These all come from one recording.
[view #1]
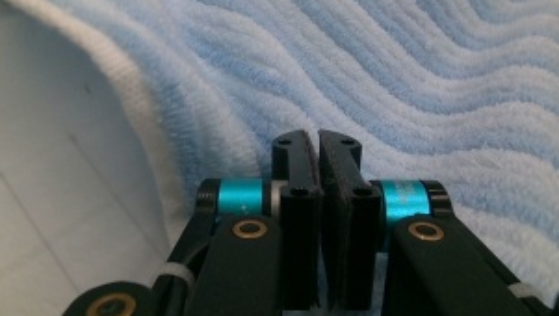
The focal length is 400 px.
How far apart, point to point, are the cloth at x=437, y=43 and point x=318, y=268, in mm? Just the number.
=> 106
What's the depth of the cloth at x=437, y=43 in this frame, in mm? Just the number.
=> 152
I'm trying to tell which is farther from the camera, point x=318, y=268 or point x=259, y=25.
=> point x=259, y=25
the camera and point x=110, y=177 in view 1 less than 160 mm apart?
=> Yes
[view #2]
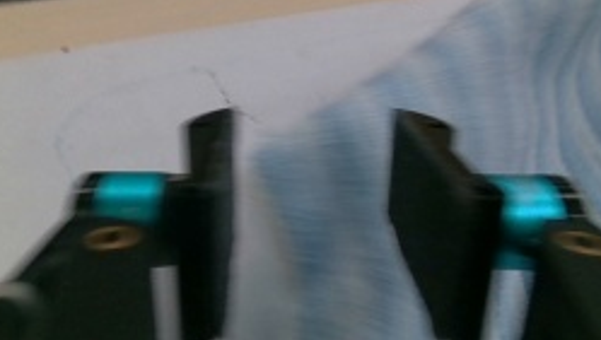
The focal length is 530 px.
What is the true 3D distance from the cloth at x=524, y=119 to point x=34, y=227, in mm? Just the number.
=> 178
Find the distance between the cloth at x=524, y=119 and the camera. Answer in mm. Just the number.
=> 201
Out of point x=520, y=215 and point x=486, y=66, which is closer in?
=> point x=520, y=215
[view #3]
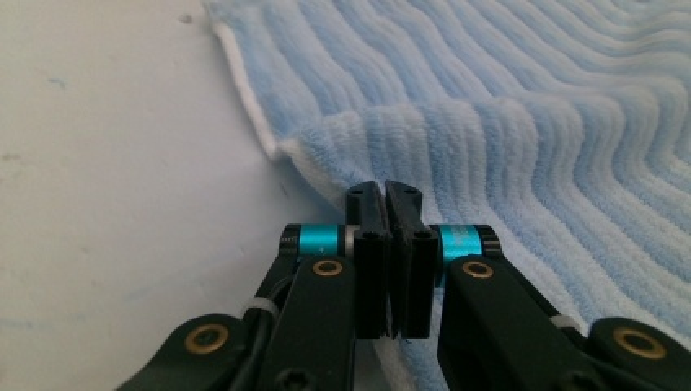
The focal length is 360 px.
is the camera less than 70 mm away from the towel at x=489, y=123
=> No
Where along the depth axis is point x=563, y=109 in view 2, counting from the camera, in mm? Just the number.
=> 214
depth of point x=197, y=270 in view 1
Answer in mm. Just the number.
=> 70
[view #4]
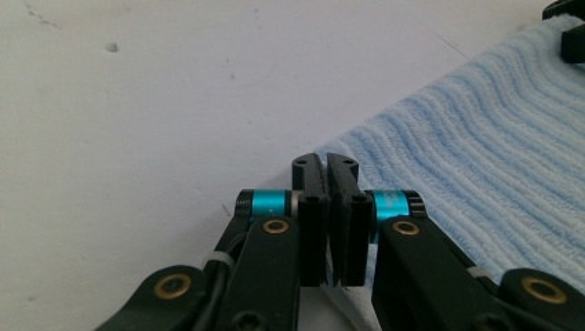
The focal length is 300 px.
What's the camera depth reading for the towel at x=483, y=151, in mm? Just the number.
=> 150
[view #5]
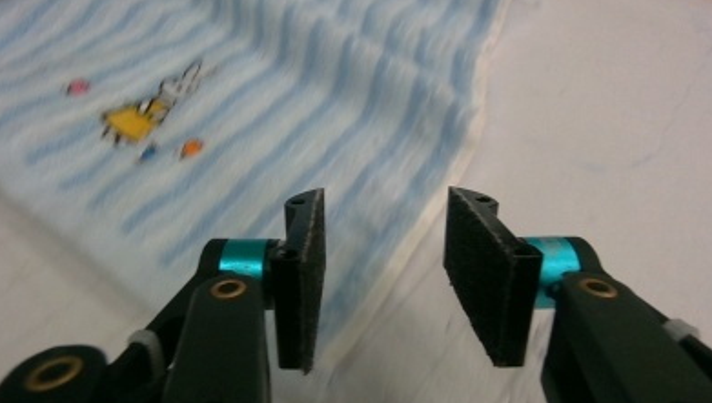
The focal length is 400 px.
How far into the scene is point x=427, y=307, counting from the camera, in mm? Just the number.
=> 128
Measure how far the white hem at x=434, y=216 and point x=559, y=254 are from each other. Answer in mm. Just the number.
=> 74
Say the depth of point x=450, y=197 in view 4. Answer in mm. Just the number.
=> 118
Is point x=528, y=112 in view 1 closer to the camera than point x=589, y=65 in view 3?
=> Yes
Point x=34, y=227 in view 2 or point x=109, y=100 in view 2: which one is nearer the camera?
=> point x=34, y=227 in view 2
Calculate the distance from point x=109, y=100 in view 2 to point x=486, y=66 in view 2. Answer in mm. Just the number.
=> 146
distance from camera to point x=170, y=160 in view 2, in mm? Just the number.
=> 195
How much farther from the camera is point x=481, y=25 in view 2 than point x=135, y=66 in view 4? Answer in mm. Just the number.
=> 42
